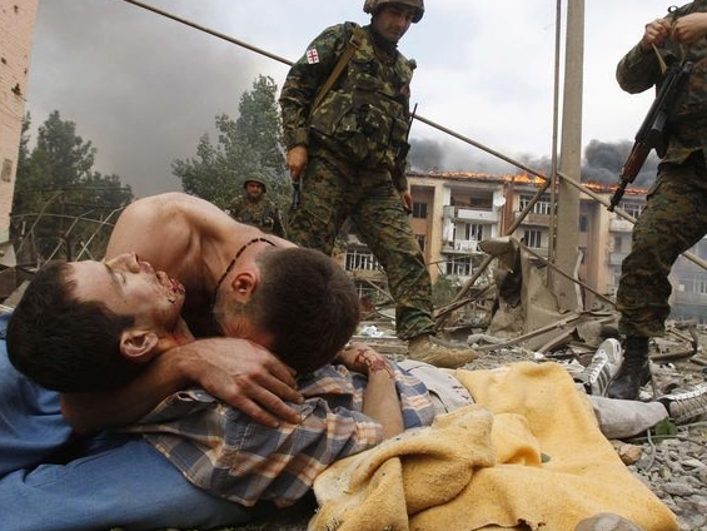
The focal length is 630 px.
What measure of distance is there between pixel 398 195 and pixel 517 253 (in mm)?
2458

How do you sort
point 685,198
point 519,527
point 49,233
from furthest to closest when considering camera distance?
point 49,233, point 685,198, point 519,527

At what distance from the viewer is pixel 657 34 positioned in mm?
2789

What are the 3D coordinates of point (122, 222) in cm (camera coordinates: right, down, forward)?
(-66, -12, 187)

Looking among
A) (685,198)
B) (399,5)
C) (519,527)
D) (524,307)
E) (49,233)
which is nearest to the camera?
(519,527)

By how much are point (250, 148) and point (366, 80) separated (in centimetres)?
3065

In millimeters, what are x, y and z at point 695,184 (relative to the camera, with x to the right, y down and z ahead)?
(1619, -383, 2861)

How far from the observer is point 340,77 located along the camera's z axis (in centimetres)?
398

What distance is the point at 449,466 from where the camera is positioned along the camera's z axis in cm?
141

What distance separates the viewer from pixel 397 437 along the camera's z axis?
4.88ft

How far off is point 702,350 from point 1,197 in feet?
37.4

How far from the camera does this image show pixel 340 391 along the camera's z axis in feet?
5.94

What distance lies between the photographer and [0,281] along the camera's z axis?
6.44 meters

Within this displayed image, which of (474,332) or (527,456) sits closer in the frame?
(527,456)

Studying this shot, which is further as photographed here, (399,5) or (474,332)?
(474,332)

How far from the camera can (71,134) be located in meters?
38.3

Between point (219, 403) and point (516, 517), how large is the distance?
72cm

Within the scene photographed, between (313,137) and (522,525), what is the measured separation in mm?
2962

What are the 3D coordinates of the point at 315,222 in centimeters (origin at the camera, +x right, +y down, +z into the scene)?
(-22, -26, 378)

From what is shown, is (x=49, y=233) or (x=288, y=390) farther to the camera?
(x=49, y=233)

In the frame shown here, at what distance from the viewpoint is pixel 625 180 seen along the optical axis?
3.48 metres

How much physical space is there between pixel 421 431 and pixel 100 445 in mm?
825

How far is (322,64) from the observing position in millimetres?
3982
